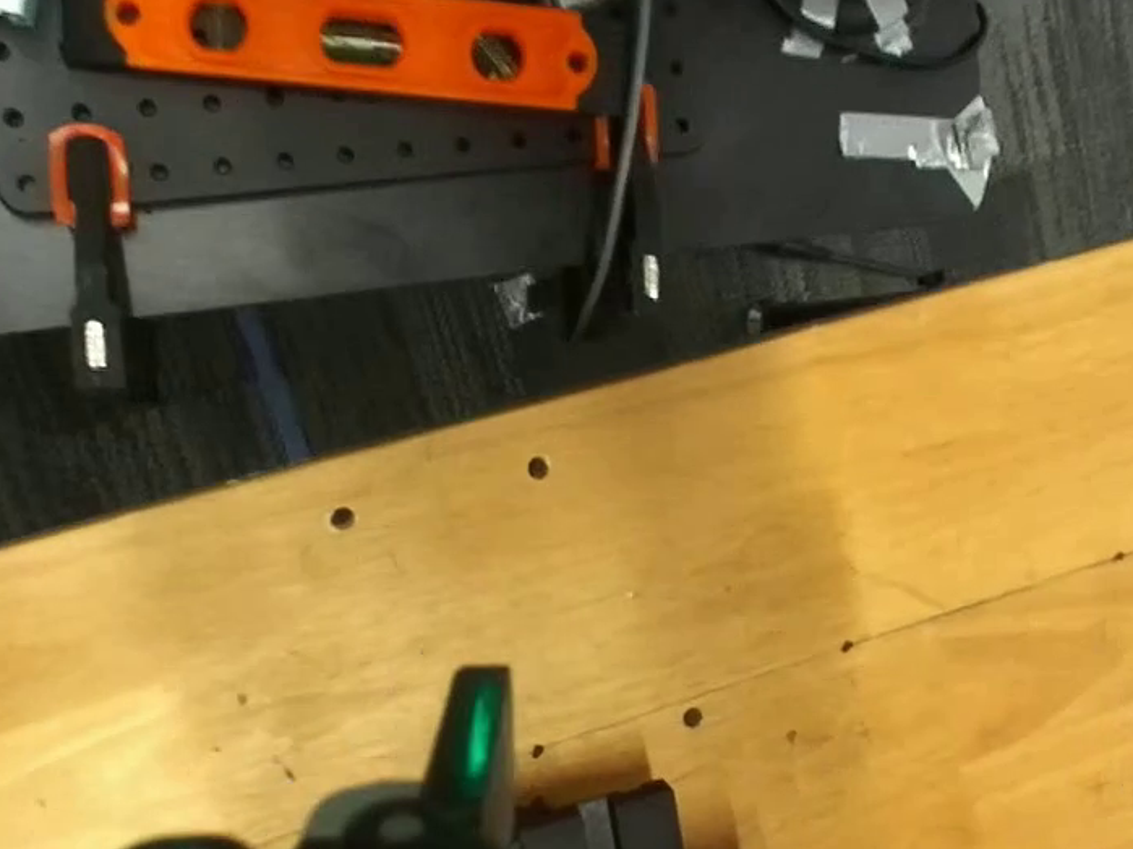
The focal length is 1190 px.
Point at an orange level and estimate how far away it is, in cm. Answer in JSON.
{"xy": [161, 17], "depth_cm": 46.4}
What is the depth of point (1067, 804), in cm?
57.3
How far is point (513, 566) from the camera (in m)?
0.486
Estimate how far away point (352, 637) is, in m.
0.474
